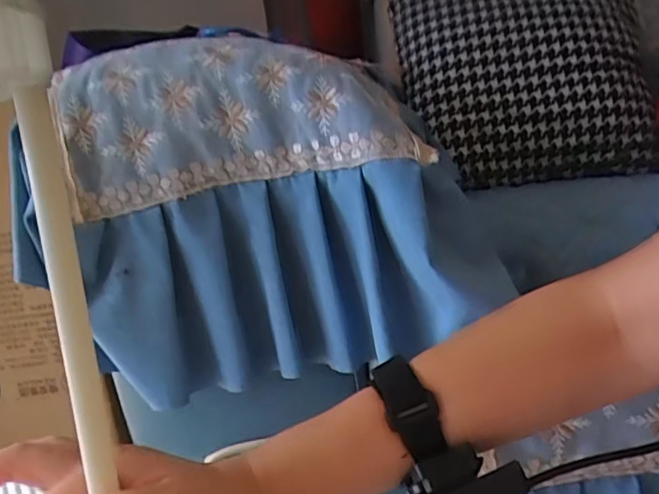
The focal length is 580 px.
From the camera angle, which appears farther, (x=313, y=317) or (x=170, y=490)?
(x=313, y=317)

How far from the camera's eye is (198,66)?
45.0 centimetres

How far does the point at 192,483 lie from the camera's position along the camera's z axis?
0.29 meters

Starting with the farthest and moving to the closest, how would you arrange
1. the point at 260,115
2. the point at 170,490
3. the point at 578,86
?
1. the point at 578,86
2. the point at 260,115
3. the point at 170,490

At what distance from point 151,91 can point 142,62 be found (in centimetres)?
3.4

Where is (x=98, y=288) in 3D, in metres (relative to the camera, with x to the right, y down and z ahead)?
(-0.179, 0.032, 0.459)

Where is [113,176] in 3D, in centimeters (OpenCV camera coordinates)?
(-16.9, -5.5, 46.3)

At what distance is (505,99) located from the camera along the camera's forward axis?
75.1cm

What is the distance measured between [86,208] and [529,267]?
0.34 metres

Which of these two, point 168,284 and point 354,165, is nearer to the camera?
point 354,165

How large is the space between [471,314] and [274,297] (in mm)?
155

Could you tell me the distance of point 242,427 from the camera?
0.50m

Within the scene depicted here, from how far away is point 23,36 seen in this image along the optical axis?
0.755 feet

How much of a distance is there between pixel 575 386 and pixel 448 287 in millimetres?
101

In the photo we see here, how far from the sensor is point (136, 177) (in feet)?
1.51

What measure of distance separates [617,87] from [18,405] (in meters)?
0.93

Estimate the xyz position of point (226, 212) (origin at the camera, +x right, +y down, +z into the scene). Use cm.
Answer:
(-8.1, -2.8, 46.4)

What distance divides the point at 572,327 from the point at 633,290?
37 millimetres

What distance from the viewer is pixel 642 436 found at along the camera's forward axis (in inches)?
16.80

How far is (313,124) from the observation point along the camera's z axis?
16.79 inches

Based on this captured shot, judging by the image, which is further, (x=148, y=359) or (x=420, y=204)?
(x=148, y=359)

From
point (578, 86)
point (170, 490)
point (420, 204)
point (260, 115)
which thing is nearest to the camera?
point (170, 490)

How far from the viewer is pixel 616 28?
0.79 meters
